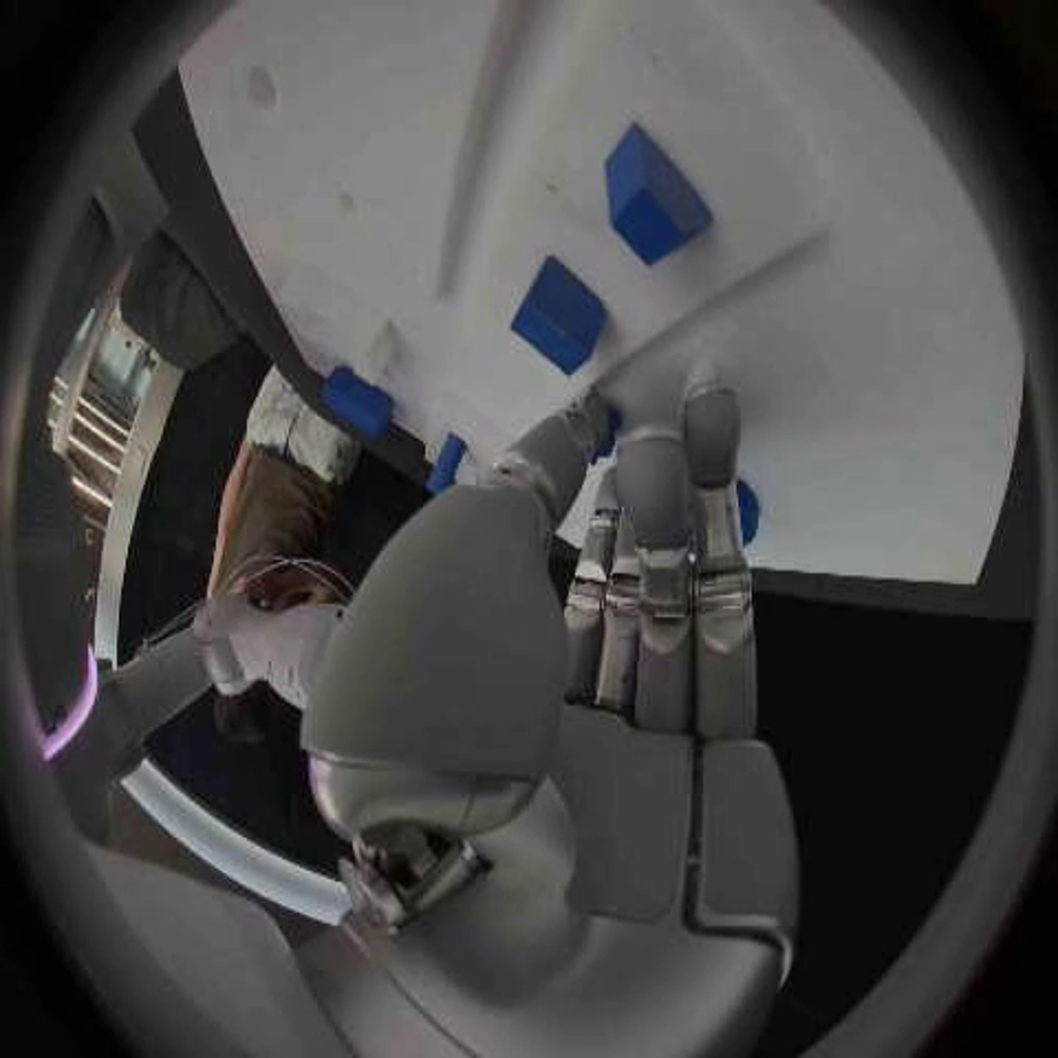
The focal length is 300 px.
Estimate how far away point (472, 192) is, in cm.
6.4
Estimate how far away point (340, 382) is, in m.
0.209
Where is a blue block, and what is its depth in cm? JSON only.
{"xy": [560, 318], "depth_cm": 6.7}
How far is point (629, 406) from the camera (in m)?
0.111
